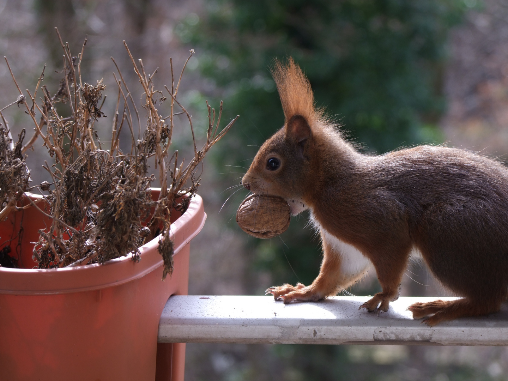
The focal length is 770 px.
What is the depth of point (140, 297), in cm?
43.1
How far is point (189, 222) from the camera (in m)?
0.47
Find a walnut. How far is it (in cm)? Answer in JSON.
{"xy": [264, 216], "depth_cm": 52.3}
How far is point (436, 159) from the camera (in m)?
0.50
